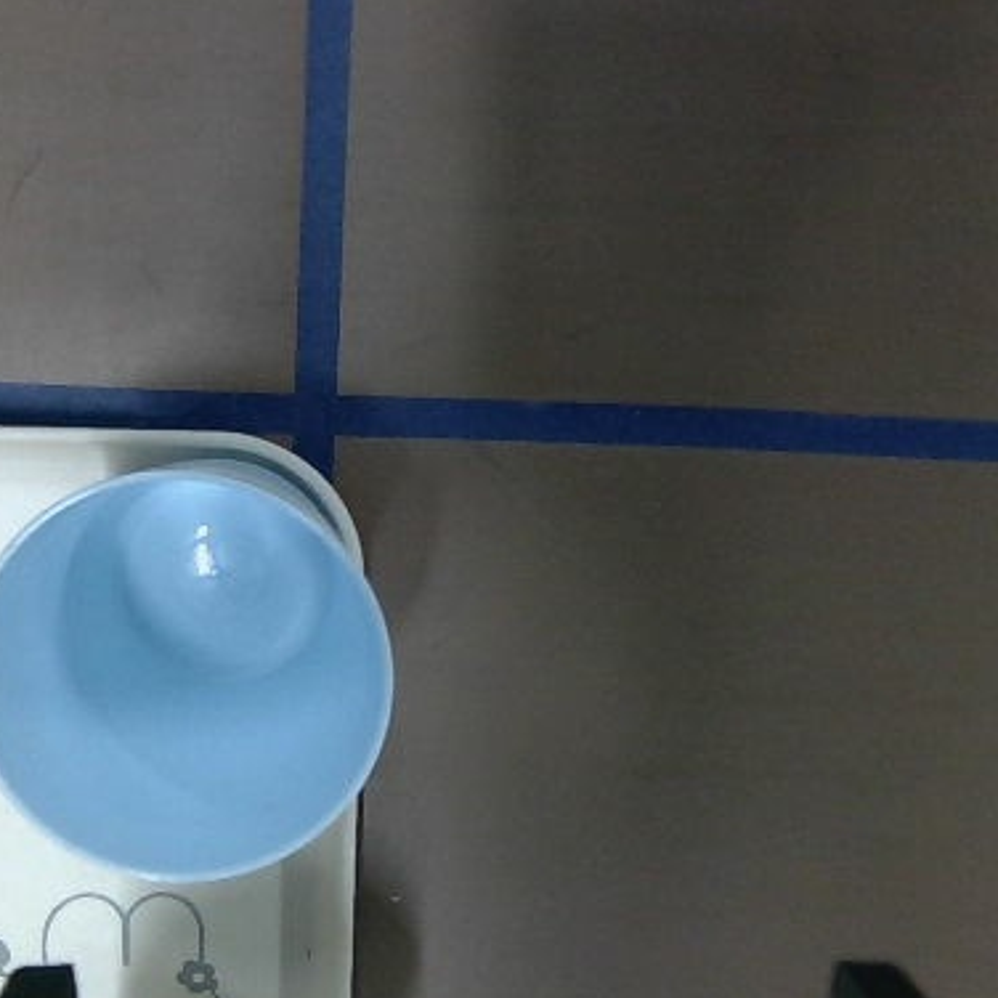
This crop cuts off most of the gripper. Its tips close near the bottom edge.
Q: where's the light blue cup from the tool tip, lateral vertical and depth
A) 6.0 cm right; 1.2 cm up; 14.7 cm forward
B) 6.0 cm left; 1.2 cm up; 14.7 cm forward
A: B) 6.0 cm left; 1.2 cm up; 14.7 cm forward
